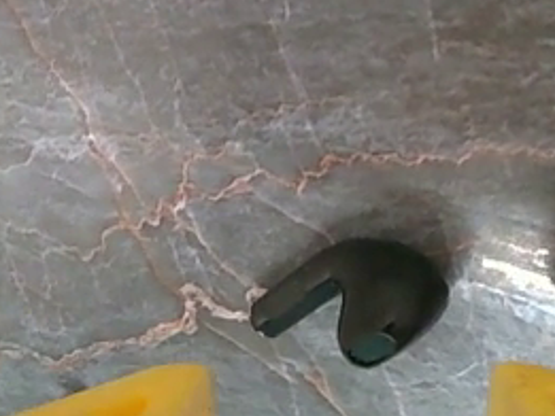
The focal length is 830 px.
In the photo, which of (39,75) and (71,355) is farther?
(71,355)

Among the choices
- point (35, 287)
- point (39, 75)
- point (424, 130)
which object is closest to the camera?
point (424, 130)

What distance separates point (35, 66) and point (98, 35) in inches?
0.59

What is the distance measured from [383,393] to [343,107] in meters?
0.045

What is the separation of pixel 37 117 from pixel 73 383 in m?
0.052

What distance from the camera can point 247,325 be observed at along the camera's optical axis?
134mm

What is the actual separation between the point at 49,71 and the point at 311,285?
53 mm

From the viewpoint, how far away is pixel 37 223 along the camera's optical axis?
0.147m

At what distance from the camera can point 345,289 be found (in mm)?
113

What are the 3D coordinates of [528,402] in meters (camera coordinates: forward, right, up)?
(0.080, 0.024, -0.018)

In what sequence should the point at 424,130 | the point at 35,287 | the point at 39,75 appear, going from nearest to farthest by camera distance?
1. the point at 424,130
2. the point at 39,75
3. the point at 35,287

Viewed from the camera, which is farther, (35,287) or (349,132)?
(35,287)

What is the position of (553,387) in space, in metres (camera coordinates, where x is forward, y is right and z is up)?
(0.084, 0.027, -0.018)

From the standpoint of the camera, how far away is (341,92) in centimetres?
10.8

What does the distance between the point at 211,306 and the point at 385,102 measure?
48 millimetres

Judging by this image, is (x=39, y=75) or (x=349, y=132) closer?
(x=349, y=132)

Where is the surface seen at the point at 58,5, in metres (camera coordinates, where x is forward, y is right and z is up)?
(0.124, -0.033, 0.030)

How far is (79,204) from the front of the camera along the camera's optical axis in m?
0.140

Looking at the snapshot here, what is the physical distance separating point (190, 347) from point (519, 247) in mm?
60

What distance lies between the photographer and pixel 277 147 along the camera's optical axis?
11.6cm

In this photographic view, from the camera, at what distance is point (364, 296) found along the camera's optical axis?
0.110 meters

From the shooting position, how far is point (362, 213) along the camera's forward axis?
11.4 centimetres

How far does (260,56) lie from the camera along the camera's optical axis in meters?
0.111
